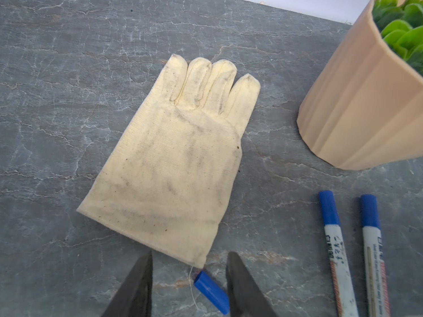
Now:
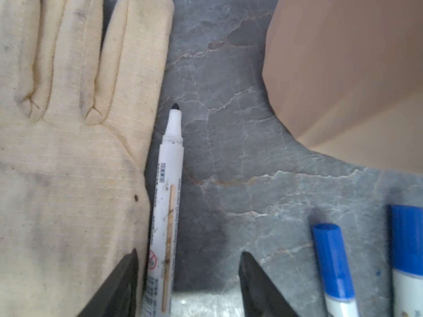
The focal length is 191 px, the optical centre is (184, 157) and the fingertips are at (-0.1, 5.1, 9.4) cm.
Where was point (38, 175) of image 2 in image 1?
[199, 127]
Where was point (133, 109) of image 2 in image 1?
[239, 117]
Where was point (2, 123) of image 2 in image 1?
[185, 106]
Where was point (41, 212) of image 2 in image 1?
[195, 141]
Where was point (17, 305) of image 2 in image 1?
[172, 178]
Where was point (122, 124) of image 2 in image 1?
[234, 120]
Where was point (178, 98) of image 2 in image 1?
[256, 121]
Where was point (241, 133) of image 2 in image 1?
[284, 143]
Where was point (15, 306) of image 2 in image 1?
[171, 178]
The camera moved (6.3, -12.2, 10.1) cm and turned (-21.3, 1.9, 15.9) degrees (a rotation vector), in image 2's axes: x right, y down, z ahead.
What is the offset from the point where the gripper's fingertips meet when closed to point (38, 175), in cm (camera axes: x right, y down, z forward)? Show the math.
In image 1: (199, 127)
Lens distortion: small
Without the rotation = (199, 127) rotated by (21.3, -1.9, -15.9) degrees = (173, 44)
Disparity in x = 173 - 38 = 135 px
Pixels from centre = 173 - 184 = -11 px
Depth = (focal length * move right - pixels from centre * move ahead) / disparity = (191 * 6.3 - (-11) * 10.1) / 135 = (1203.3 - (-111.1)) / 135 = 1314.4 / 135 = 9.7 cm
Right of the camera = (x - centre x) * depth / focal length = (38 - 184) * 9.7 / 191 = -7.4 cm
Down from the camera = (y - centre y) * depth / focal length = (175 - 157) * 9.7 / 191 = 0.9 cm
From the fingertips = (right, down, depth) - fingertips = (-7.4, 0.9, 9.7) - (-0.1, 5.1, 9.4) = (-7.3, -4.2, 0.3) cm
Between the fingers? no
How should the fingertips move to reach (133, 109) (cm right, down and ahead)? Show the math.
In image 1: (239, 117)
Lens distortion: small
Without the rotation = (239, 117) rotated by (21.3, -1.9, -15.9) degrees = (215, 18)
Disparity in y = 18 - 109 = -91 px
Pixels from centre = 18 - 157 = -139 px
Depth = (focal length * move down - pixels from centre * move ahead) / disparity = (191 * (-12.2) - (-139) * 10.1) / (-91) = (-2330.2 - (-1403.9)) / (-91) = -926.3 / (-91) = 10.2 cm
Right of the camera: about -2.7 cm
Down from the camera: about -2.4 cm
From the fingertips = (right, down, depth) - fingertips = (-2.7, -2.4, 10.2) - (-0.1, 5.1, 9.4) = (-2.6, -7.5, 0.8) cm
Between the fingers? no
